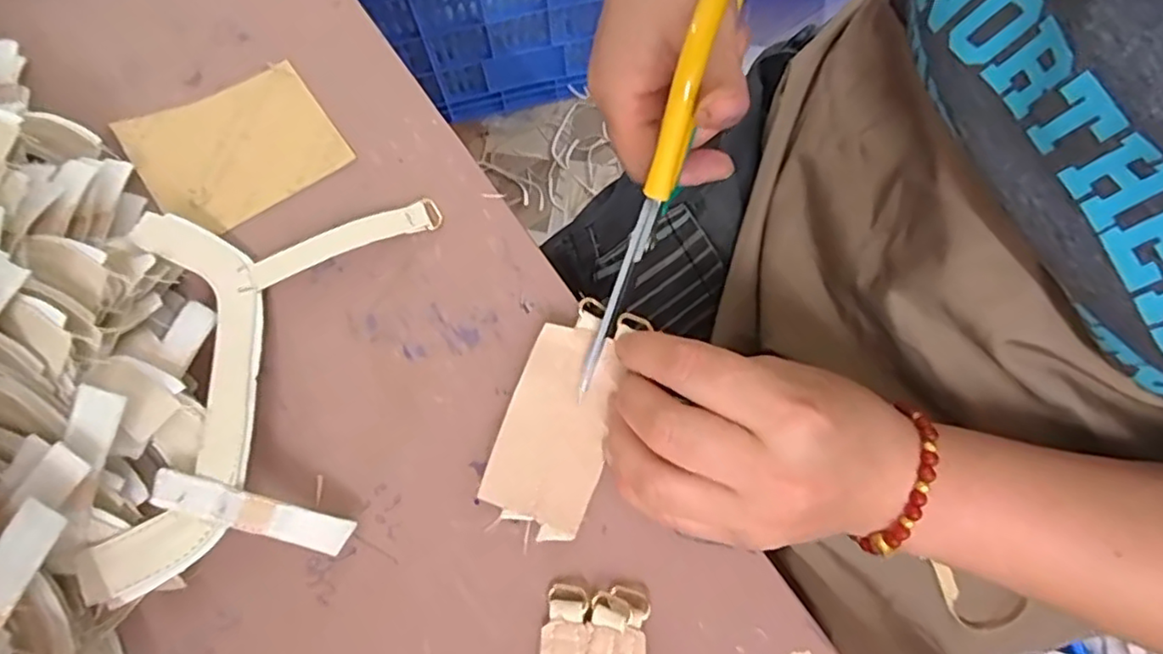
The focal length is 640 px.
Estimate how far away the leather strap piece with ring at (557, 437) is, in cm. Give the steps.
Edges: (581, 306), (502, 520)
Real size: about 9.5 cm
Size in pixels = sqrt((581 - 502)^2 + (520 - 306)^2) = 228 px
Depth = focal length * real size / size in pixels = 640 * 9.5 / 228 = 26.7 cm
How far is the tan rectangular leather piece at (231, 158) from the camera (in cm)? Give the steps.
Edges: (147, 189), (315, 97)
Real size: about 9.5 cm
Size in pixels = sqrt((315 - 147)^2 + (189 - 97)^2) = 192 px
Depth = focal length * real size / size in pixels = 640 * 9.5 / 192 = 31.7 cm
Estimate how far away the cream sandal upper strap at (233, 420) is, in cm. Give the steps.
Edges: (148, 212), (148, 593)
Real size: about 15.8 cm
Size in pixels = 593 - 212 = 381 px
Depth = focal length * real size / size in pixels = 640 * 15.8 / 381 = 26.5 cm
